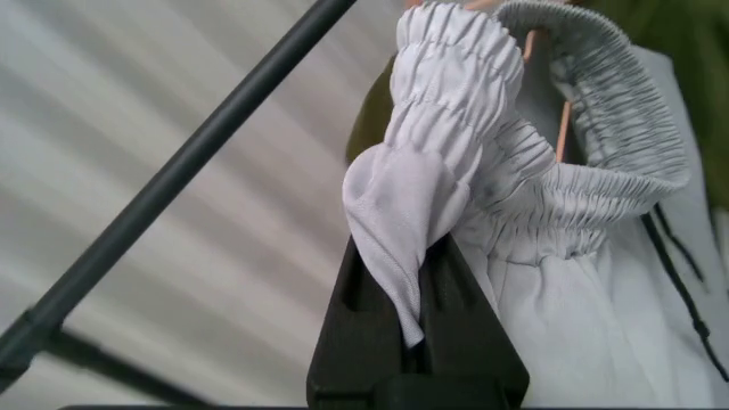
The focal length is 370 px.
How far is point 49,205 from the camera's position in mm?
753

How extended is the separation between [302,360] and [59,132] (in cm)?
81.2

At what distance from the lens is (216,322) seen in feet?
3.118

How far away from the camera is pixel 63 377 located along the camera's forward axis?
83.3 centimetres

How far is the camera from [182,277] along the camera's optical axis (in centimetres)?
89.4

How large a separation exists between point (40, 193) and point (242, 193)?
0.396 m

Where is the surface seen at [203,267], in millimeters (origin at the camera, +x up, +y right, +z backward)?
(-146, -392, -906)

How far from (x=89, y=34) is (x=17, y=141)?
252mm

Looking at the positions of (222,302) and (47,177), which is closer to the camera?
(47,177)

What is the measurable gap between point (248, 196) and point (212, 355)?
0.432m

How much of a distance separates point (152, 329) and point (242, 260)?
0.265 m

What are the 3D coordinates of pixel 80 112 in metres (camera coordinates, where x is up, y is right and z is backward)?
(0.194, -0.571, -0.737)

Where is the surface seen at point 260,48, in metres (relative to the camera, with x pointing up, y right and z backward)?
(0.361, -0.231, -0.830)

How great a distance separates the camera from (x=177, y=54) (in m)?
0.778

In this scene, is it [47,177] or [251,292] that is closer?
[47,177]

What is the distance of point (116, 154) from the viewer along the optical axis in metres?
0.776

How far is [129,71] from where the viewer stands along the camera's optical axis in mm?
752

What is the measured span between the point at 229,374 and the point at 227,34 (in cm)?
84.6

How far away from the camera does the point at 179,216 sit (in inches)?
33.62

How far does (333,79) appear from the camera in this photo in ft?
2.968

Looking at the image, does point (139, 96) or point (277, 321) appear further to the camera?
point (277, 321)
